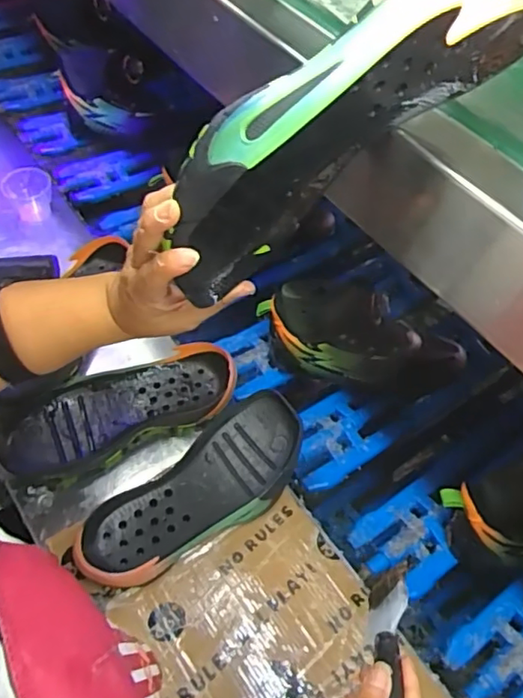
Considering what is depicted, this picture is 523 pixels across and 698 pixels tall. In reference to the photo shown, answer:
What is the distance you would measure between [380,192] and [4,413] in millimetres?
435

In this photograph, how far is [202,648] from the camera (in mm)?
525

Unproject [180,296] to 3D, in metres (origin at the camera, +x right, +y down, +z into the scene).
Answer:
(-0.056, -0.036, 0.406)

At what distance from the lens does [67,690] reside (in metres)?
0.288

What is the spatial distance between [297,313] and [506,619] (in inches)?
15.14

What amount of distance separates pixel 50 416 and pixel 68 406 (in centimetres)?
2.2

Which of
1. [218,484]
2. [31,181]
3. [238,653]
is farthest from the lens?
[31,181]

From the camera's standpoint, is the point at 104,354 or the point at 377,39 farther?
the point at 104,354

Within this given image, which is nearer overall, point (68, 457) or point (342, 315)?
point (68, 457)

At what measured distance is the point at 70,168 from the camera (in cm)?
94.9

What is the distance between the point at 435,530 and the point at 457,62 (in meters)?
0.481

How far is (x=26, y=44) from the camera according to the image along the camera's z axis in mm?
1153

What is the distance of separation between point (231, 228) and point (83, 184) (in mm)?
638

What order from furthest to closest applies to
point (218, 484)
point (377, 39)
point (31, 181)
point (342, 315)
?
point (31, 181) > point (342, 315) > point (218, 484) > point (377, 39)

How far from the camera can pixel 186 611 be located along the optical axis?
54.4 cm

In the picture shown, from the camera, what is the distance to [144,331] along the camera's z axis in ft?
1.376

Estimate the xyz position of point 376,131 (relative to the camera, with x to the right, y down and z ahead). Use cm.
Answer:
(6.7, -12.7, 34.8)

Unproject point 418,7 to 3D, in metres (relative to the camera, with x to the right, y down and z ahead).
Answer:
(0.071, -0.155, 0.272)

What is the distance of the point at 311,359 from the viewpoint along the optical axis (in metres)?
0.698

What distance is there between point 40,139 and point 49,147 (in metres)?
0.020

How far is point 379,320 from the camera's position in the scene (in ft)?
2.232

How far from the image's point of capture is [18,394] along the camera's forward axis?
0.634 m

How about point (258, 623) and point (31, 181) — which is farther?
point (31, 181)
